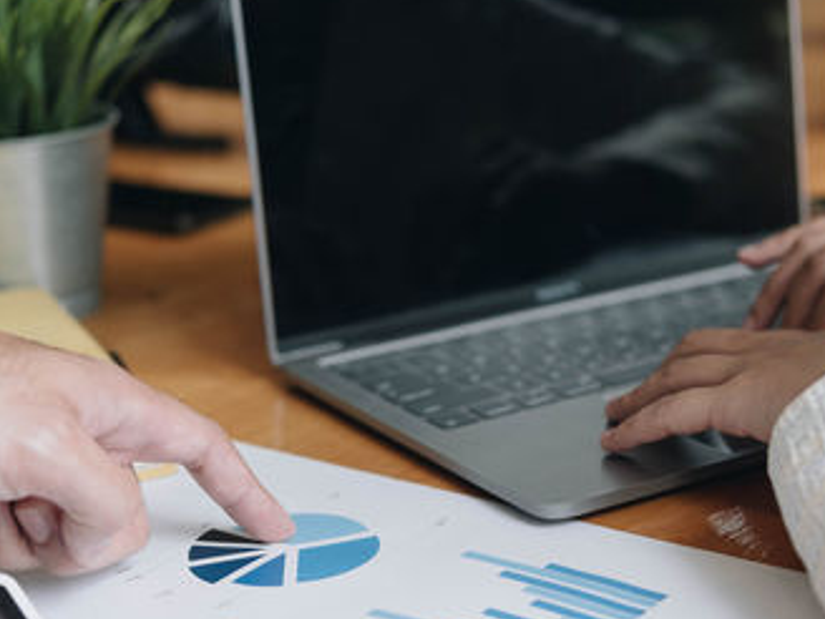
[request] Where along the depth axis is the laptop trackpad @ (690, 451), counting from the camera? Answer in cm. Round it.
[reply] 103 centimeters.
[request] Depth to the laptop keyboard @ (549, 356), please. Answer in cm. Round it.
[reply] 117 centimeters.
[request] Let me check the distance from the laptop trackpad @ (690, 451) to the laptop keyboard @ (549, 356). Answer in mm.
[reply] 156 millimeters.
